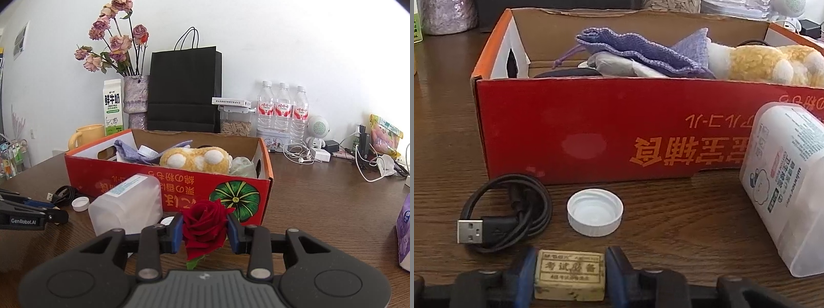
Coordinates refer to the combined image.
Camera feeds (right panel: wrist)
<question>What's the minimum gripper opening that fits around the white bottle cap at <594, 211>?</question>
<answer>Looks like 30mm.</answer>
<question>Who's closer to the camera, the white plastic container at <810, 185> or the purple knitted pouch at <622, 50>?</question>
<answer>That's the white plastic container.</answer>
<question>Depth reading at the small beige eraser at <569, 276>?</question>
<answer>Looks like 147mm.</answer>
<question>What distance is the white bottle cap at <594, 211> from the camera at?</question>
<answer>Looks like 195mm.</answer>
